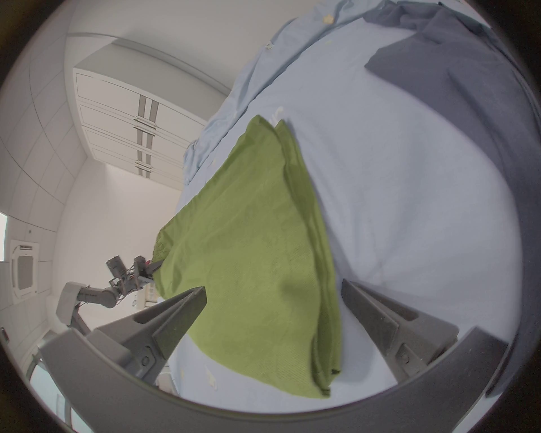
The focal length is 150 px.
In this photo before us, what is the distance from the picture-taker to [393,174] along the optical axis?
6.9 centimetres

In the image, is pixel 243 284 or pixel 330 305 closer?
pixel 330 305

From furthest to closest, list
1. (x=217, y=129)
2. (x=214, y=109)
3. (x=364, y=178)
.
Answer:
(x=214, y=109) > (x=217, y=129) > (x=364, y=178)

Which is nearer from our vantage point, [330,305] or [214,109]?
[330,305]

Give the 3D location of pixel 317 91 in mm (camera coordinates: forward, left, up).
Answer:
(147, -62, 163)

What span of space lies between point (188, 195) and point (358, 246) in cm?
77.6

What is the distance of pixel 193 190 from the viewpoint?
587 millimetres

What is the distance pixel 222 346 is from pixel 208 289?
0.071m

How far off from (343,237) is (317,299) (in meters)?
0.041

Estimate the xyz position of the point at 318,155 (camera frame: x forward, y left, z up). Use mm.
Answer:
(119, -43, 54)

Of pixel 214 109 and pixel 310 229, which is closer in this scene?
pixel 310 229

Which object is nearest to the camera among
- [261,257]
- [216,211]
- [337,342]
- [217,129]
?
[337,342]

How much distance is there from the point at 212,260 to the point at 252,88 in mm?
455

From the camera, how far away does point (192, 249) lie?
0.220 meters

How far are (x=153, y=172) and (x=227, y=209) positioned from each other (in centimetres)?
226.1

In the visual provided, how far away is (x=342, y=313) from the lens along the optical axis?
0.228 feet

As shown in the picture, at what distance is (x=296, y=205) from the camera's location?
0.112 meters

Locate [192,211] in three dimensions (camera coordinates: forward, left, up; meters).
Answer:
(0.295, 0.167, 0.013)

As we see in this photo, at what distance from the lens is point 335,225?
0.297ft

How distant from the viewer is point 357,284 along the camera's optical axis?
69 mm

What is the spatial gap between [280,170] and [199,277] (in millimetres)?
184

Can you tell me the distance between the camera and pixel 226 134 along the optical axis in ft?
1.522

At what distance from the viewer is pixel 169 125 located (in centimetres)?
98.2
